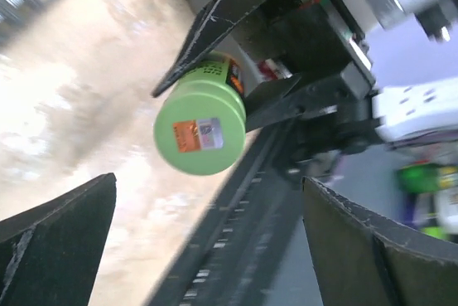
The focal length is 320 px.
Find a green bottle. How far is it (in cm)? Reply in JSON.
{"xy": [424, 177], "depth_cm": 77.9}
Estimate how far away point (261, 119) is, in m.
0.22
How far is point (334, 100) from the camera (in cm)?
19.3
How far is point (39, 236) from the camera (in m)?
0.09
